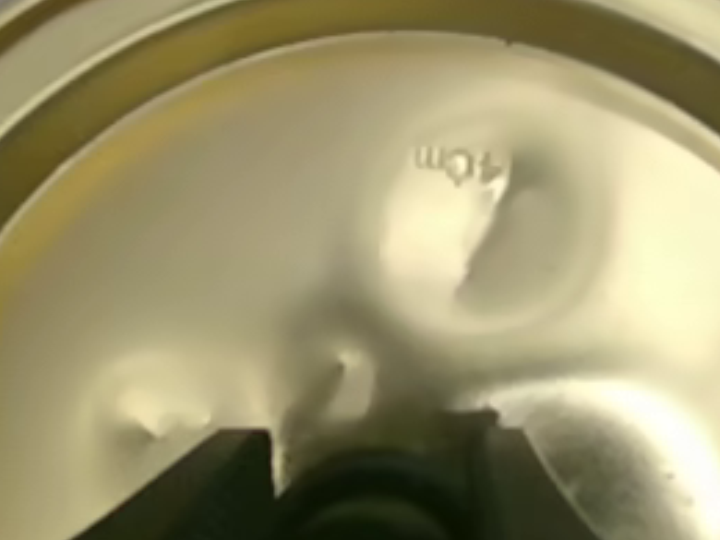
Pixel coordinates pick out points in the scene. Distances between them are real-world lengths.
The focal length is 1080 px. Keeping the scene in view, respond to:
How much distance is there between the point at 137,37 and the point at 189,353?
1.64 inches

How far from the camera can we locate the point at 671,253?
13.8cm

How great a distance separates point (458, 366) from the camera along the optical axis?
143 mm

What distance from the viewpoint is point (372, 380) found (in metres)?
0.144

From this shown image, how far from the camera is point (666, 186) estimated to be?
13.8 centimetres

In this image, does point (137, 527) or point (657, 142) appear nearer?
point (137, 527)

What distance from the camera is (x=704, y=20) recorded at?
129 millimetres

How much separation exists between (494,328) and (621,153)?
0.028 meters

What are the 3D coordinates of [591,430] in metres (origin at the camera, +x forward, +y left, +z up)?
(0.141, -0.031, -0.021)

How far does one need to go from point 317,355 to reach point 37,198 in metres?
0.042

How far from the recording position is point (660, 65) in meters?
0.134

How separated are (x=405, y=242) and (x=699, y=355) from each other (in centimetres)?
4.1

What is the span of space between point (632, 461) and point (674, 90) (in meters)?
0.049

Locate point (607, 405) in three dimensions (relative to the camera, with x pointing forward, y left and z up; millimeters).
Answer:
(141, -33, -18)

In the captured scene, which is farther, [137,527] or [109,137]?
[109,137]

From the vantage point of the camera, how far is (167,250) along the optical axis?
147 mm

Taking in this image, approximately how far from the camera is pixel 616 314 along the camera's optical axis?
14.0cm

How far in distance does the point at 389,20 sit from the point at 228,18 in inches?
0.81

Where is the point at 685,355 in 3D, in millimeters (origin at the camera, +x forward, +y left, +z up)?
(139, -43, -11)

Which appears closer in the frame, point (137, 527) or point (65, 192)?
point (137, 527)

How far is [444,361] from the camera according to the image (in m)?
0.143
